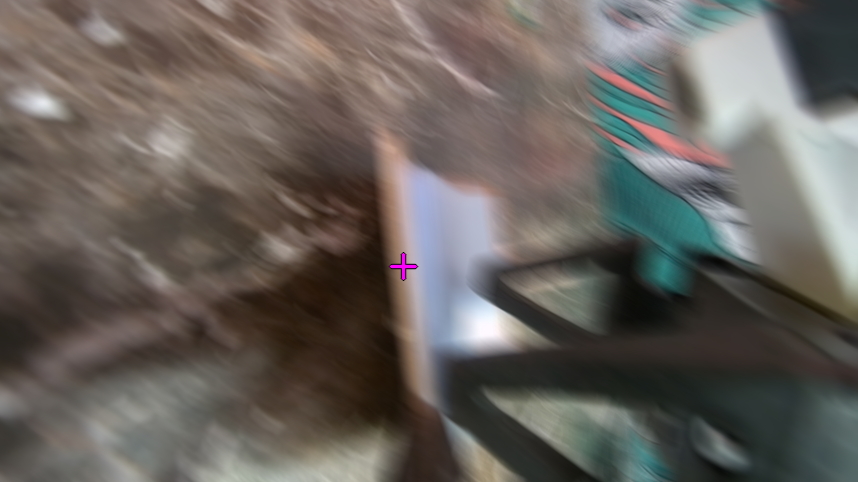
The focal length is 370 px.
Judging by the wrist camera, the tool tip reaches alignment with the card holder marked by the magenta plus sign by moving up.
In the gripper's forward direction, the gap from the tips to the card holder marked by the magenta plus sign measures 2 centimetres.
